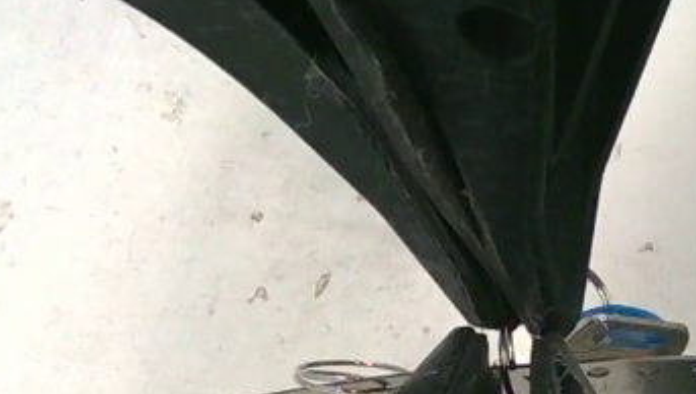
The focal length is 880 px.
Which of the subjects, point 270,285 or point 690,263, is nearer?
point 690,263

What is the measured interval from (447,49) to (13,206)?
1.125 feet

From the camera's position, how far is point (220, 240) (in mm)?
365

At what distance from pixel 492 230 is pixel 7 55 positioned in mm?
390

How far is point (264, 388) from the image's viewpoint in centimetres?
32.1

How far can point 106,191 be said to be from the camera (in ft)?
1.289

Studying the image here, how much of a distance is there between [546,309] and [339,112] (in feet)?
0.153

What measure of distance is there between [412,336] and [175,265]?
0.331ft

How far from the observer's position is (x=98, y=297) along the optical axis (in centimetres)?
36.0

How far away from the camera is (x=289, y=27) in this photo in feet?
0.308

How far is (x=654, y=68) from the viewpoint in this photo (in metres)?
0.379

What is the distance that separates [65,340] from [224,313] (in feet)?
0.191

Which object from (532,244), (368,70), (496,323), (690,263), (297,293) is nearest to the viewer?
(368,70)

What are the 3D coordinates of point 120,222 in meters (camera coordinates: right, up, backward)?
(-0.089, -0.011, -0.381)

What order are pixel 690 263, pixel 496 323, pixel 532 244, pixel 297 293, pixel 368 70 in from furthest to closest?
pixel 297 293
pixel 690 263
pixel 496 323
pixel 532 244
pixel 368 70

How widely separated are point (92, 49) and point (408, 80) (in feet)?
1.246

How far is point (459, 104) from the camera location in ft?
0.313

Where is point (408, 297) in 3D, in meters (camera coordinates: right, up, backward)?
(0.023, -0.038, -0.332)

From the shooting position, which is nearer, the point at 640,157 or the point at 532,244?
the point at 532,244

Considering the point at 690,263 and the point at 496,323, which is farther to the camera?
the point at 690,263

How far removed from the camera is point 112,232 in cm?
37.9

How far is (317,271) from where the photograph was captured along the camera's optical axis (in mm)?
348

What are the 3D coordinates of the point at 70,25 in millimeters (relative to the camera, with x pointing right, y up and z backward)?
(-129, 81, -464)
